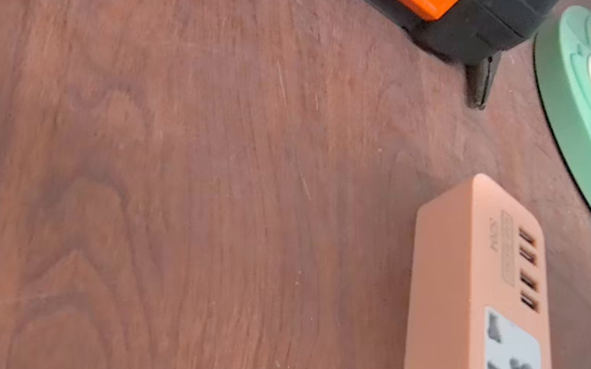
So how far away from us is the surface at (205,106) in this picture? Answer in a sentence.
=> The surface at (205,106) appears at a camera distance of 18.3 cm.
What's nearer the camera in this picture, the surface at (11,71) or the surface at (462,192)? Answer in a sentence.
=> Between the surface at (11,71) and the surface at (462,192), the one that comes first in depth is the surface at (11,71).
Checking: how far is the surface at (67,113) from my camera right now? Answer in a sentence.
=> Along the camera's viewing axis, the surface at (67,113) is 15.0 cm out.
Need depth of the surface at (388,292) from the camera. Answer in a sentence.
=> From the lens, the surface at (388,292) is about 19.7 cm away.
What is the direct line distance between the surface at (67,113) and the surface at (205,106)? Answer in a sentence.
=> Taking depth into account, the surface at (67,113) and the surface at (205,106) are 4.8 cm apart.
